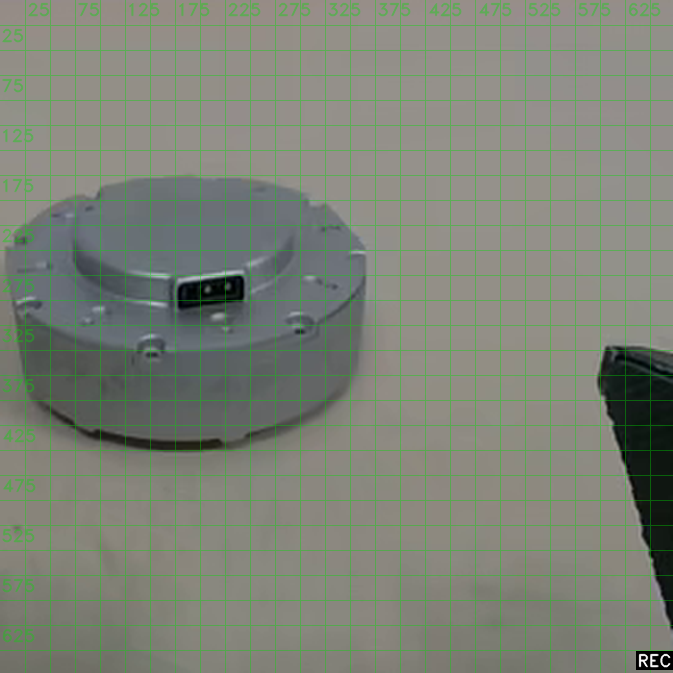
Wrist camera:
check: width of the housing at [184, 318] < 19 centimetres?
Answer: Yes.
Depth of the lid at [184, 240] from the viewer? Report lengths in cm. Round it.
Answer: 22 centimetres.
